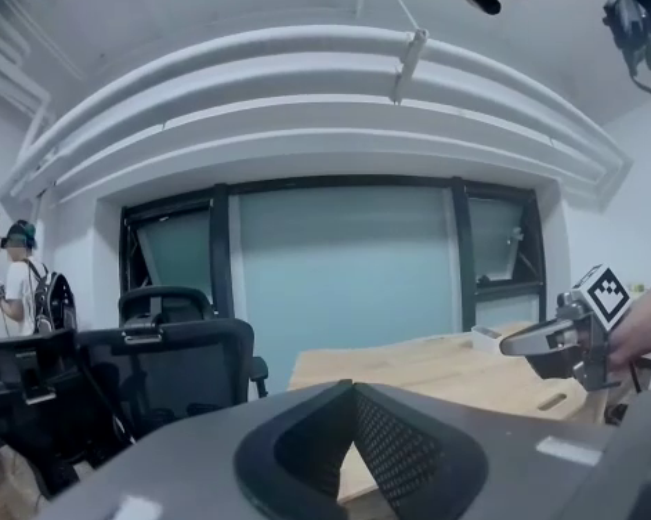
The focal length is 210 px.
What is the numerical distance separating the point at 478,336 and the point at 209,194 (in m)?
1.81

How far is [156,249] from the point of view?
148.2 centimetres

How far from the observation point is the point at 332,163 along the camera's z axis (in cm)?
125.9

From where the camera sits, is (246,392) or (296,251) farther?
(296,251)

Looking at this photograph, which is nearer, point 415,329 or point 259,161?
point 259,161

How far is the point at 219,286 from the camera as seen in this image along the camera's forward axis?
1.29m

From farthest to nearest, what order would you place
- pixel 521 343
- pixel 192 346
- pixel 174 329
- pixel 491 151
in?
pixel 491 151
pixel 192 346
pixel 174 329
pixel 521 343

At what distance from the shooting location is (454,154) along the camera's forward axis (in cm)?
112.9

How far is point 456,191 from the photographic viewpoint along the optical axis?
1380 millimetres

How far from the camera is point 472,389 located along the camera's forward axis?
1.497 feet

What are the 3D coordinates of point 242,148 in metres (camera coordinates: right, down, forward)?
(-0.478, -0.637, 1.112)

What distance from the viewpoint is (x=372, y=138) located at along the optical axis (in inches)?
44.39

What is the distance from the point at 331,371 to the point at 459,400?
1.544ft

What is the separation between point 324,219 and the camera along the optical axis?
4.737 feet

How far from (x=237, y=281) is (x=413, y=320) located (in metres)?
1.29

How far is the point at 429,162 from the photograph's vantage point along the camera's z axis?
1.22 meters

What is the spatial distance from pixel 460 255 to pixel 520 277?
983 millimetres

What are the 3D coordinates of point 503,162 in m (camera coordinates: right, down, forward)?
(1.251, -0.747, 1.133)

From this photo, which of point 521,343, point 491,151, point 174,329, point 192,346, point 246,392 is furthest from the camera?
point 491,151

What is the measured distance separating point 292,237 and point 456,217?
3.956 feet

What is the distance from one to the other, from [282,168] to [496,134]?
1494 mm

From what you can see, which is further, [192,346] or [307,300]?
[307,300]

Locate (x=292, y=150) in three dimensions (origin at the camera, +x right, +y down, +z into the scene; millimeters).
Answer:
(-191, -612, 1111)
